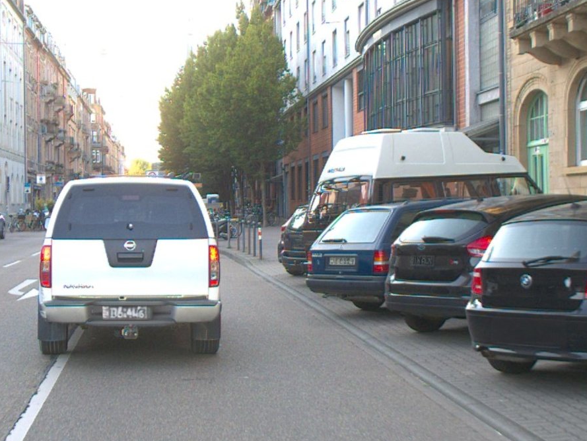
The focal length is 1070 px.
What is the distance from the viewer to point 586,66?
2256cm

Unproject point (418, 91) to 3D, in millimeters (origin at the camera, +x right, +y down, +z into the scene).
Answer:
(4007, -3988, 35216)

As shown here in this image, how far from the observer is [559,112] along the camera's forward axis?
23896mm

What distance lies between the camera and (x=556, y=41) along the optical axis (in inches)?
887

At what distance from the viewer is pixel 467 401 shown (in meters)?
8.66

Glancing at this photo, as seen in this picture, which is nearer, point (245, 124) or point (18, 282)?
point (18, 282)

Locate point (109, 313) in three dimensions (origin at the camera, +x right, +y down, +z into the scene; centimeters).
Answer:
(-165, 79, 946)

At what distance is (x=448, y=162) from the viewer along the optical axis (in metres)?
17.7

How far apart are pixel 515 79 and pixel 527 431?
70.1 ft

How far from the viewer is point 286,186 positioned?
7855 centimetres

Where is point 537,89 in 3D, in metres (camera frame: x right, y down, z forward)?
(5.94, -3.06, 26.85)

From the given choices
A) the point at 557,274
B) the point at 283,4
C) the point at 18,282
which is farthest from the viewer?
the point at 283,4

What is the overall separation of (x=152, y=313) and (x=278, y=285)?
10758 mm

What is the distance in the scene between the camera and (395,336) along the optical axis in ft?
40.1

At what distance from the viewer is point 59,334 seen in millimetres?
10217

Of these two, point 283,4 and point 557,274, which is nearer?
point 557,274

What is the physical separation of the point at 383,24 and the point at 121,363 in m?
29.6

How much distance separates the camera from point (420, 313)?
40.3 feet

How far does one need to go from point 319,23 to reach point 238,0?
7.51m

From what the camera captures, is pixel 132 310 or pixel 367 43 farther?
pixel 367 43

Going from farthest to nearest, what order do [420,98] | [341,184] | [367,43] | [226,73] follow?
[226,73]
[367,43]
[420,98]
[341,184]

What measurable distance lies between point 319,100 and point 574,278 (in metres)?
52.5

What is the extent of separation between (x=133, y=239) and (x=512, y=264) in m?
3.23
